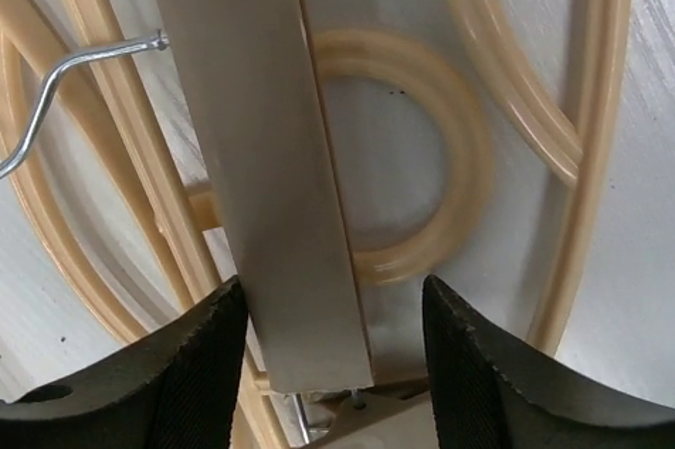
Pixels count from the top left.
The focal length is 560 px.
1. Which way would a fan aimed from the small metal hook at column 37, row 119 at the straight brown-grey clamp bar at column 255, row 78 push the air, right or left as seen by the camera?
right
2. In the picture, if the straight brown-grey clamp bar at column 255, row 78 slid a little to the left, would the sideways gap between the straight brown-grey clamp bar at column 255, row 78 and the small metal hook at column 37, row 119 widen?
no
